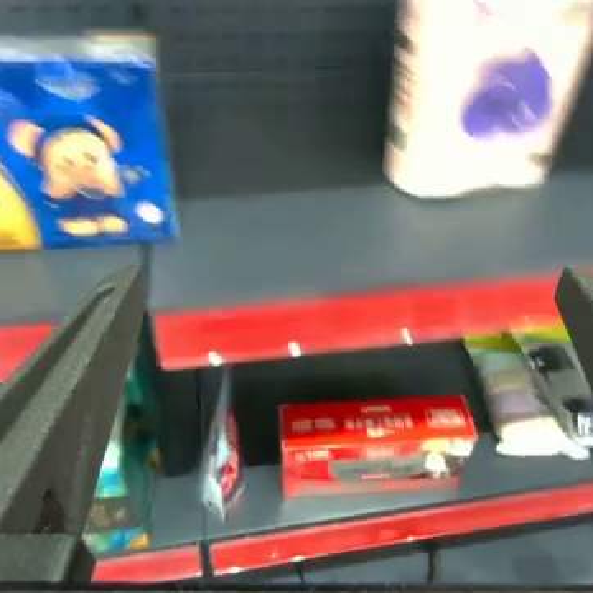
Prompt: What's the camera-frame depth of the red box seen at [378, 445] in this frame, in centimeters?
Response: 65.6 cm

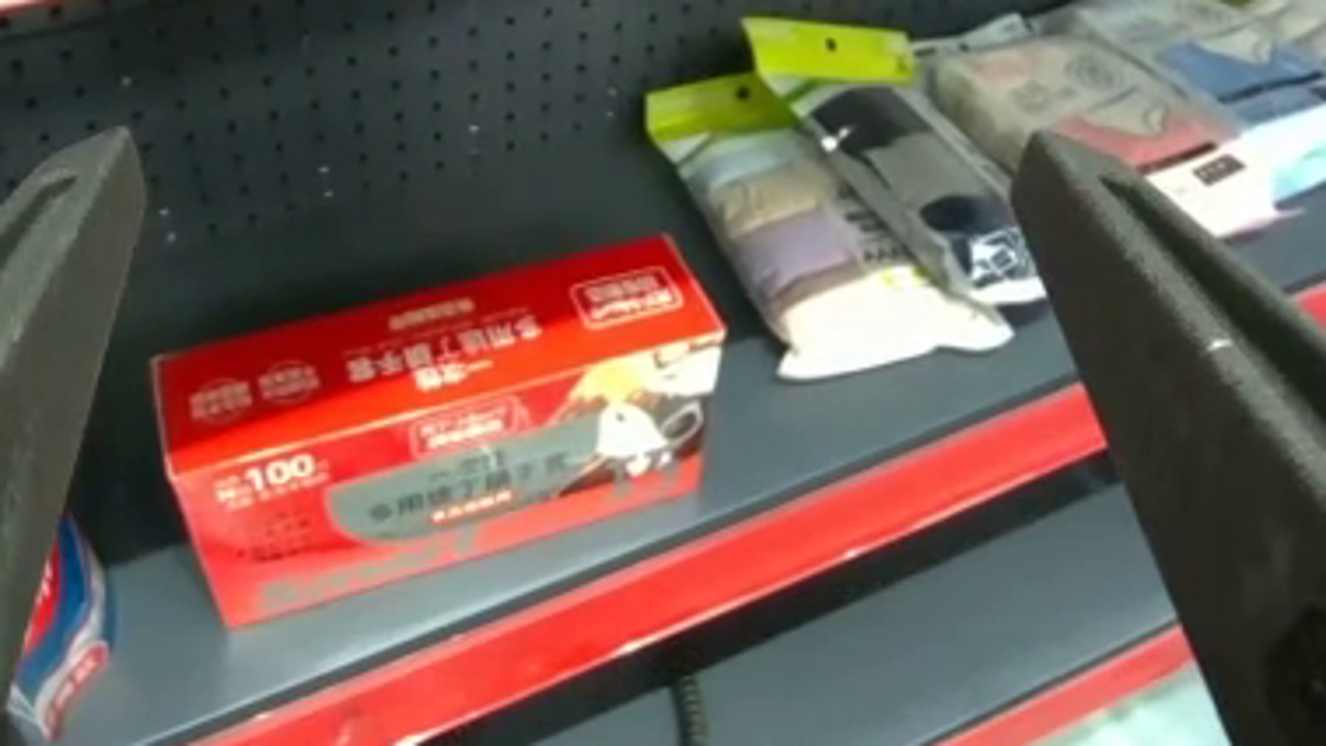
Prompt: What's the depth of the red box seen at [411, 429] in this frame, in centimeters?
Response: 47.0 cm

